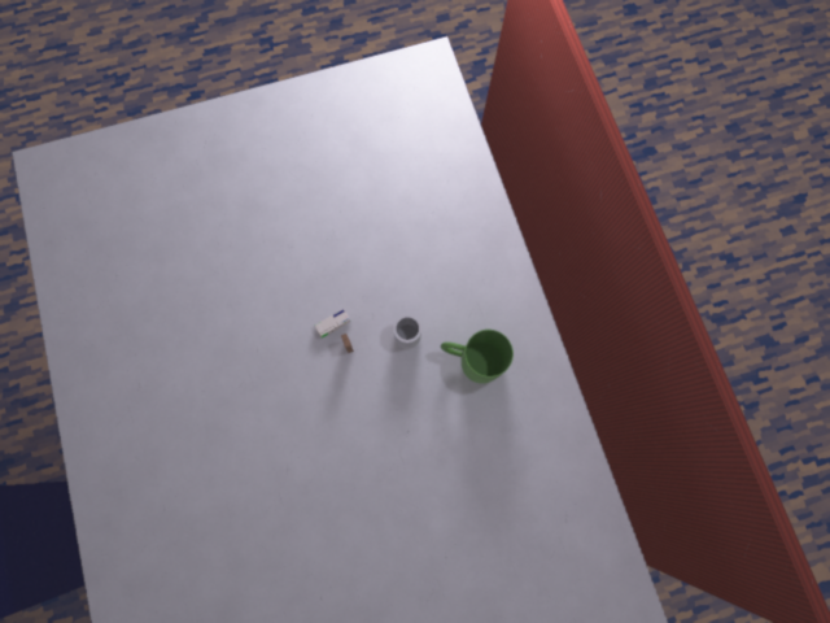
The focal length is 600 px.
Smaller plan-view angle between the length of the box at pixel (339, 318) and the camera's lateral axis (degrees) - 31°
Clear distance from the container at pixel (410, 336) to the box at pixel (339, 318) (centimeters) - 8.1 centimeters
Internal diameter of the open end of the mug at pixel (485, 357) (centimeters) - 7.6 centimeters
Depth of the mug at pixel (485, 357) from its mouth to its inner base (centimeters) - 9.7 centimeters
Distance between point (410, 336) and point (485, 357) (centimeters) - 13.9 centimeters
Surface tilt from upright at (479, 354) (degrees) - 90°
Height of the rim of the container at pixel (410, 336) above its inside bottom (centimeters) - 5.8 centimeters
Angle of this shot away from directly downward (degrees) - 14°
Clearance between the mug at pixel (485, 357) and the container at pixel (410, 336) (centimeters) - 3.8 centimeters
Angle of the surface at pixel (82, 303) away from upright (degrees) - 90°
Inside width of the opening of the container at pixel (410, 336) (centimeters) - 3.9 centimeters
